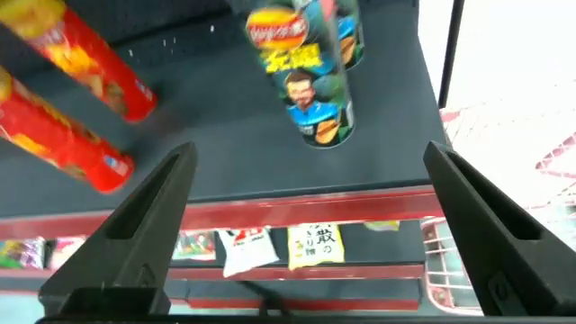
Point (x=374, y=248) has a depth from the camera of 0.72 meters.
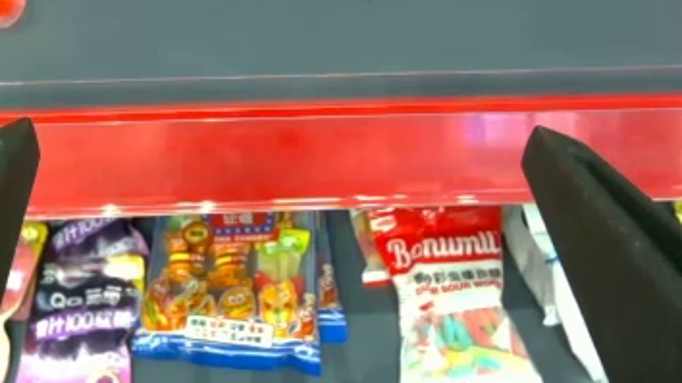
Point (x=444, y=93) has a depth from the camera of 0.22 meters.
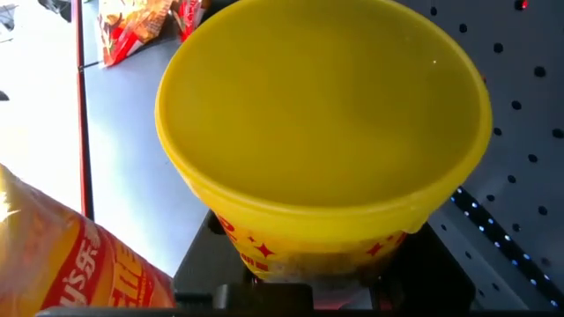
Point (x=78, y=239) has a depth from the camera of 0.11 meters.
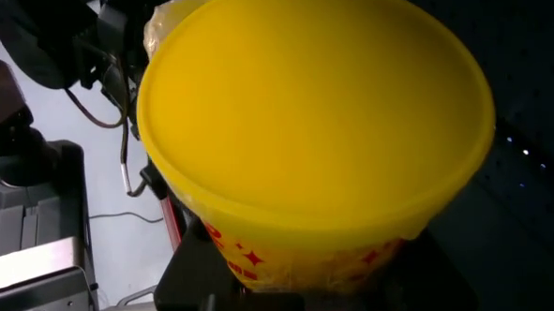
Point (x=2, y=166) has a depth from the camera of 0.46 meters.
